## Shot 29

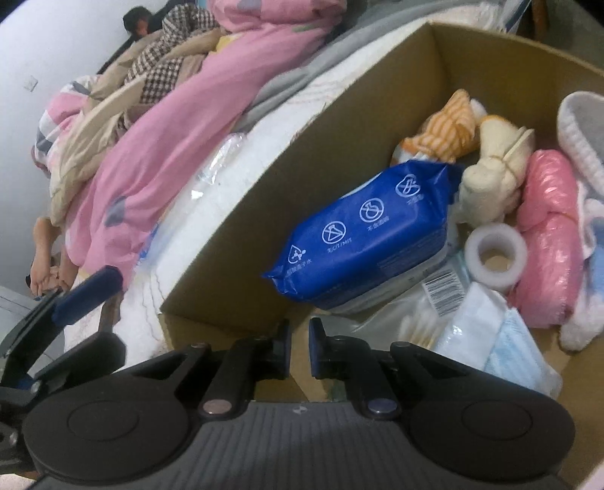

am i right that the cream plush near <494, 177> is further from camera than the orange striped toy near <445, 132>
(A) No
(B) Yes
A
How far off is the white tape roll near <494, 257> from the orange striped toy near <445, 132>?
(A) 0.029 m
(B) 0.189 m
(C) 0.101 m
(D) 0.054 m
C
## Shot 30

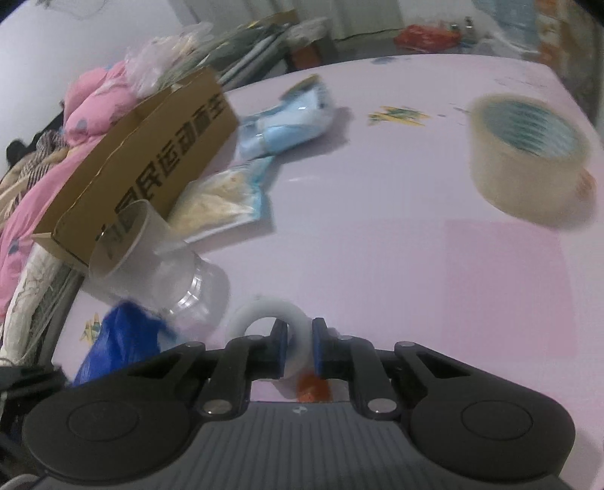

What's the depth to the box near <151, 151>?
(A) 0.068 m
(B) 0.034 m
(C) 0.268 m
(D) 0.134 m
C
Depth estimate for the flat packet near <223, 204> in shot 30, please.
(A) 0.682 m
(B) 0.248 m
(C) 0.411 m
B
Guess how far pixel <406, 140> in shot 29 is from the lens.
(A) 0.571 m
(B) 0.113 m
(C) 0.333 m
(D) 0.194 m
D
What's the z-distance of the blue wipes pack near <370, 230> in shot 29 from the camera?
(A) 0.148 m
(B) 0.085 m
A
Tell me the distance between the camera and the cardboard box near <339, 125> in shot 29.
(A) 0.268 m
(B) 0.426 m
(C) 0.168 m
C
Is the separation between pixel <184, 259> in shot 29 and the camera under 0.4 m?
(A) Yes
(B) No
A
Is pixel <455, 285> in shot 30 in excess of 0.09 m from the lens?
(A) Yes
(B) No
A
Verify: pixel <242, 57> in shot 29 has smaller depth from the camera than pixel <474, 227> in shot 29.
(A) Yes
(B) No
B
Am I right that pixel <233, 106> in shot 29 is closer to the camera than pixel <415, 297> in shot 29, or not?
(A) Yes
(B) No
B
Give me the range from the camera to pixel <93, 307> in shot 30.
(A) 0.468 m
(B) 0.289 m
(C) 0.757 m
B
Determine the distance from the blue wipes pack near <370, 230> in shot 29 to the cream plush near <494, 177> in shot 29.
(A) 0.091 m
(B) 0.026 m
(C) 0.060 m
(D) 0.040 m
A
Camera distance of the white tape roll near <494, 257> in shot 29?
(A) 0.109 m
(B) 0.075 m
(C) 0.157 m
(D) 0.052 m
C
